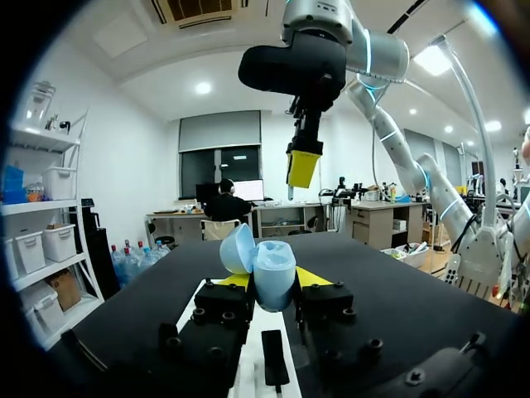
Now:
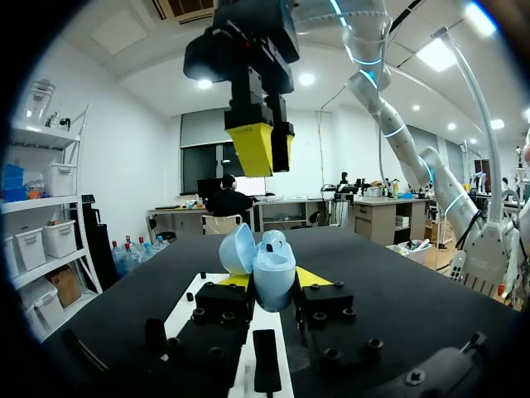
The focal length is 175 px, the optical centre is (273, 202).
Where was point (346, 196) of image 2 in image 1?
[344, 201]
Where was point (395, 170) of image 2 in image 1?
[392, 175]
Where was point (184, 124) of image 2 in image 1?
[182, 129]
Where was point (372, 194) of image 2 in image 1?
[369, 198]
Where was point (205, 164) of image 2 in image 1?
[204, 169]
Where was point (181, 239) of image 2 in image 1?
[181, 243]
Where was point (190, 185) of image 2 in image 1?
[189, 189]
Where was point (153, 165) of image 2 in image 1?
[152, 169]
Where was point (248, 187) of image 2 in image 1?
[246, 192]
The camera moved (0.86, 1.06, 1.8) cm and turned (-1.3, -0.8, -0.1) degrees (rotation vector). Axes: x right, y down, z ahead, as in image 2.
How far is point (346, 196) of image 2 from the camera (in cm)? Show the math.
Match in image 1: (344, 201)
Lens distortion: small
Corrected for the turn = (344, 201) rotated by (1.3, 0.8, 0.1) degrees = (347, 197)
Disparity in x = 347 − 346 = 1 px, too small to triangulate
Depth ≈ 204.9 cm
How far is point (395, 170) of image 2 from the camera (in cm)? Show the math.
Match in image 1: (392, 175)
Lens distortion: too large to triangulate
Depth ≈ 281.5 cm
